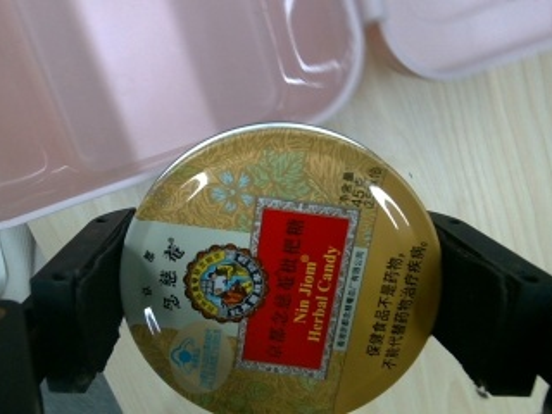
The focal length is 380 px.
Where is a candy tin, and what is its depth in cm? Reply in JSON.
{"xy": [282, 273], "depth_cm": 6.9}
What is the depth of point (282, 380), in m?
0.072
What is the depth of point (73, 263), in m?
0.066
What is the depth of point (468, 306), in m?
0.066
